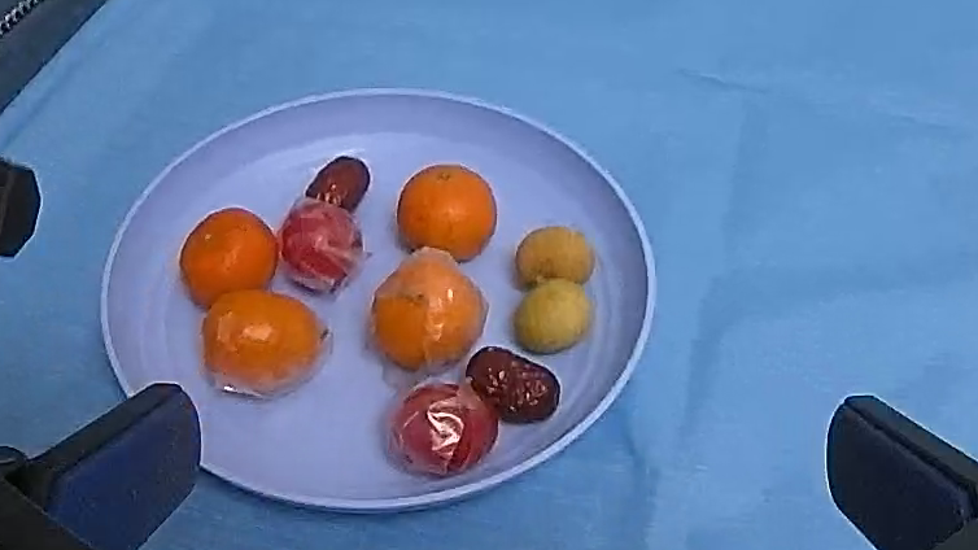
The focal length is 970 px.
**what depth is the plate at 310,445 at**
about 309 mm

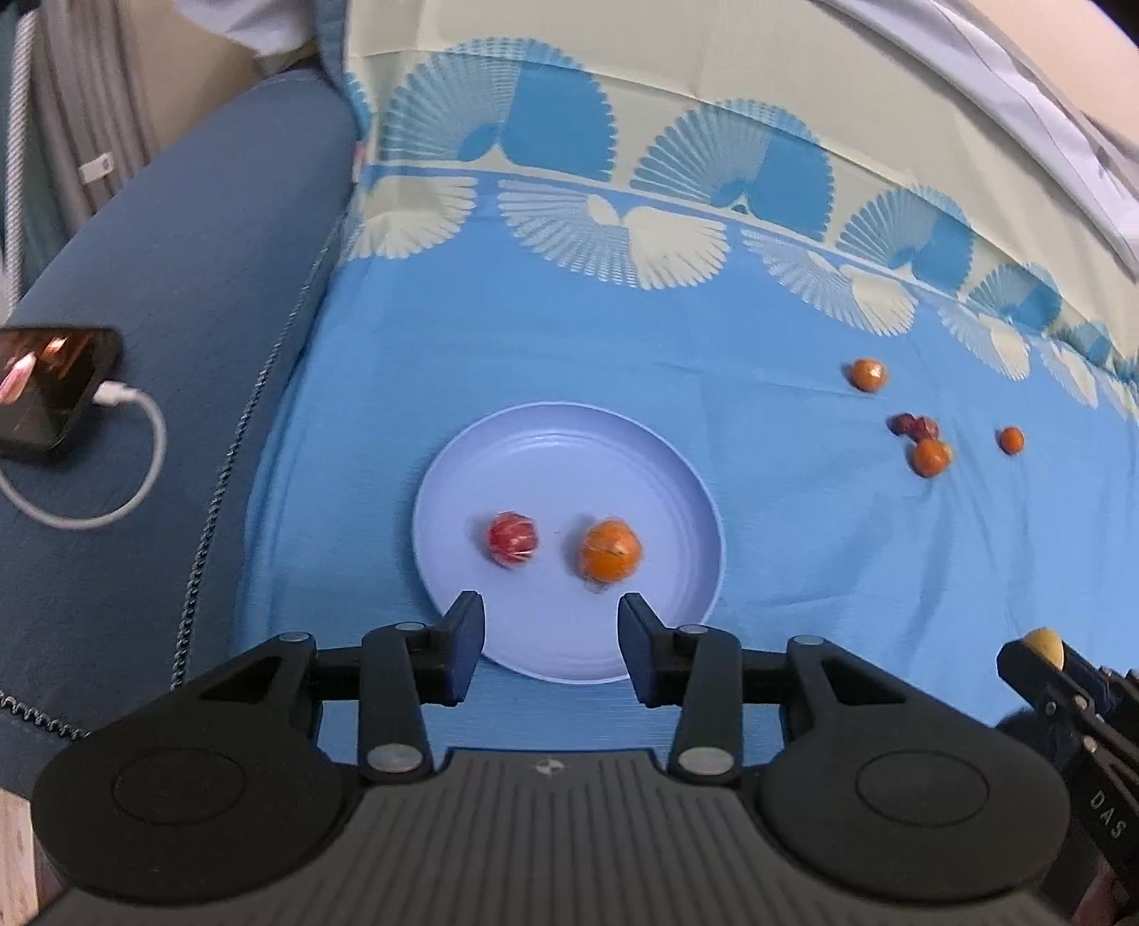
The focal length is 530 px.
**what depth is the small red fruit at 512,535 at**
about 317 mm

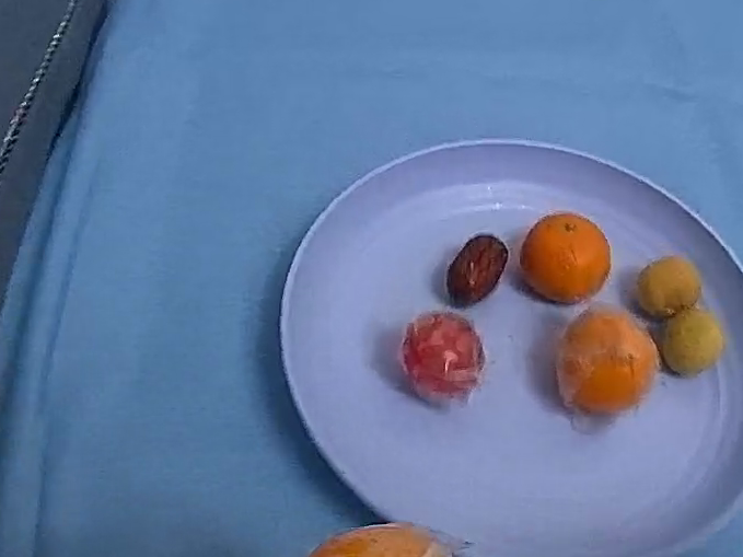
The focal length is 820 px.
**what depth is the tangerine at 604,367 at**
about 288 mm

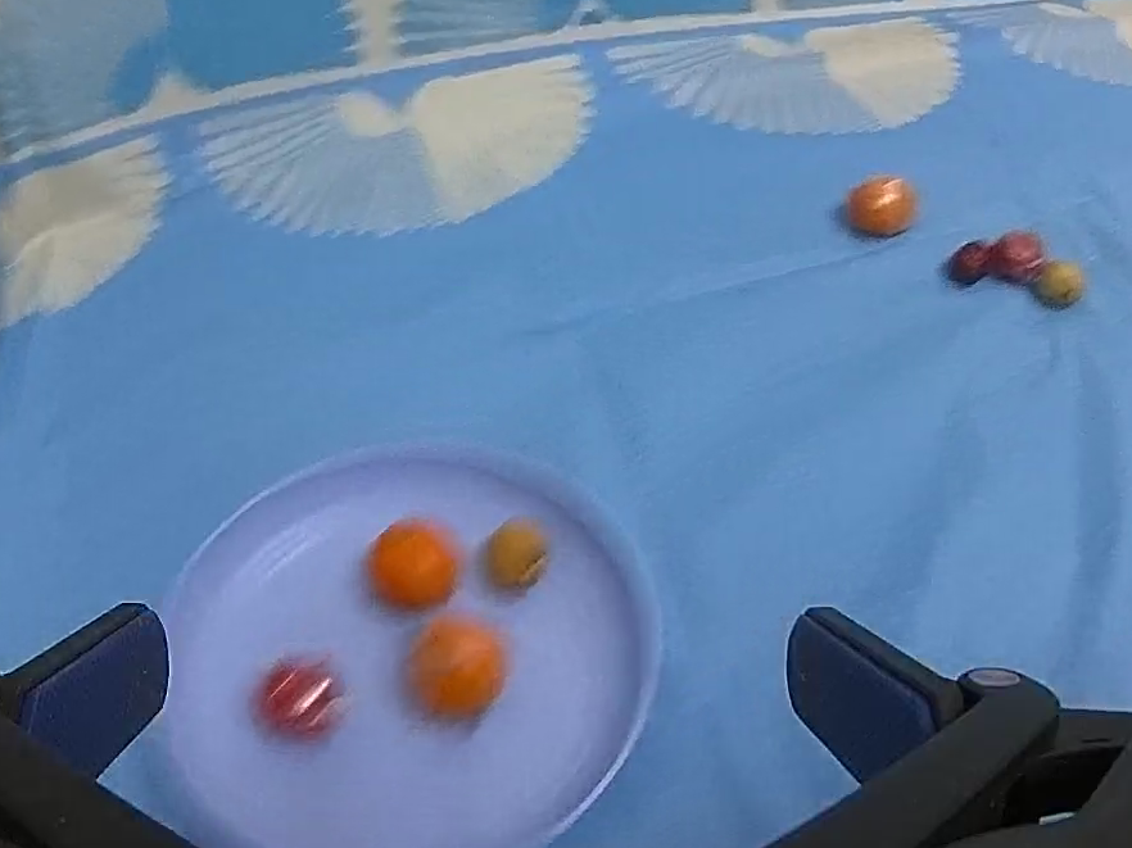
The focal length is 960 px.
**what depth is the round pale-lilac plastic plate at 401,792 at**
about 336 mm

